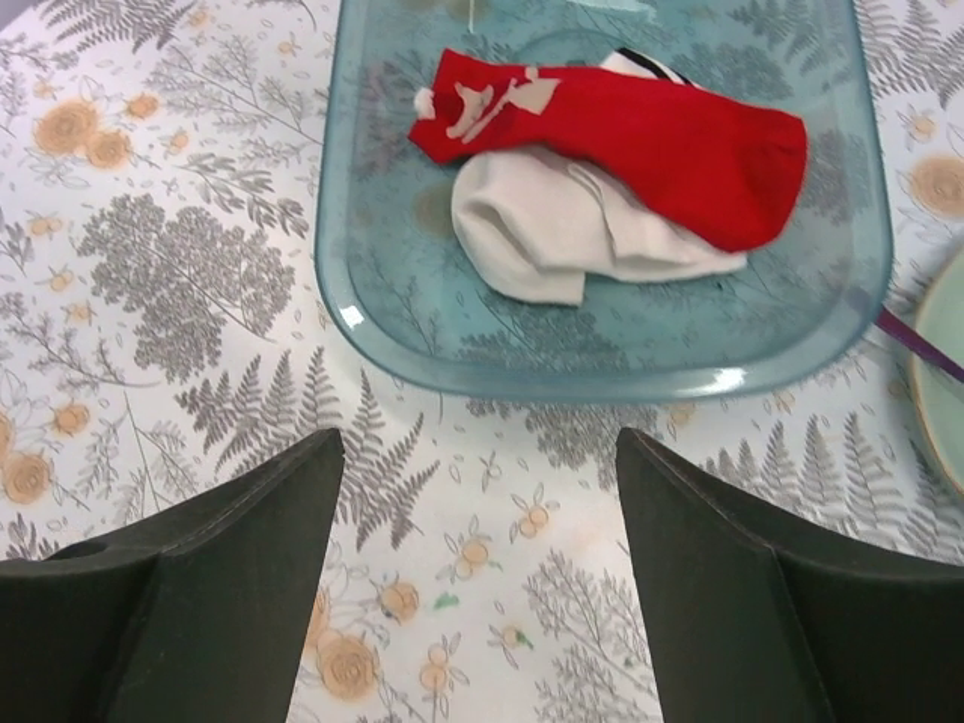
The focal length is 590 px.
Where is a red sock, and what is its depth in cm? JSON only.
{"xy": [714, 161], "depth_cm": 31.2}
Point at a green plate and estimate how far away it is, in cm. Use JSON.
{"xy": [939, 395], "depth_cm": 28.4}
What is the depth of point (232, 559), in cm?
8.6
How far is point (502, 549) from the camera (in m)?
0.297
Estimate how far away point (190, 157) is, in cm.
39.0
